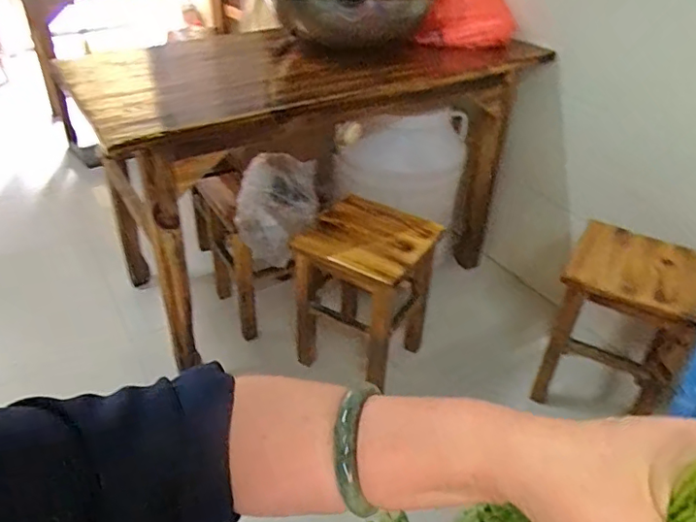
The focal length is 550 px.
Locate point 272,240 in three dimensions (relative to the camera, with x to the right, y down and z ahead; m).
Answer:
(-0.177, -0.048, 1.276)

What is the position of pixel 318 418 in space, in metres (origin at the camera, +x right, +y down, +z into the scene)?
(-0.017, 0.090, 0.314)

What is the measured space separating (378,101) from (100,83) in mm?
626

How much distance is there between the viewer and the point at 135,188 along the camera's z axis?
1316 millimetres

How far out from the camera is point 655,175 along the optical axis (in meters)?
1.668

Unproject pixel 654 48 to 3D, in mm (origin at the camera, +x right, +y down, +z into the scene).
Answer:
(815, -568, 1530)

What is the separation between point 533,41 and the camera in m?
1.563

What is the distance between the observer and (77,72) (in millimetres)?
1165

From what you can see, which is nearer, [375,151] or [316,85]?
[316,85]

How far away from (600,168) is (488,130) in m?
0.354

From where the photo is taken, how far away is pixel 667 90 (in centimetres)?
156.4

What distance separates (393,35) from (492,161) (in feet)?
1.707

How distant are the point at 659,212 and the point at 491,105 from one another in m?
0.588

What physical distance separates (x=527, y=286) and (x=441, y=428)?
1700mm

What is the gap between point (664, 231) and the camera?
168.8 centimetres

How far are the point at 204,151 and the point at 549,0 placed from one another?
1088mm

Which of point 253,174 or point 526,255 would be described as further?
point 526,255

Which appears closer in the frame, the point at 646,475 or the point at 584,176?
the point at 646,475

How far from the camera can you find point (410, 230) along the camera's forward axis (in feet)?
4.229

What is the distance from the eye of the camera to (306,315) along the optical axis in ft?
4.687

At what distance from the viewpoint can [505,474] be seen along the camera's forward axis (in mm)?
254

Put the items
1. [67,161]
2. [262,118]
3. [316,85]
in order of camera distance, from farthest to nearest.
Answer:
1. [67,161]
2. [316,85]
3. [262,118]

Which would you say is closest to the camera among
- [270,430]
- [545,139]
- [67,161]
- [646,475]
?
[646,475]
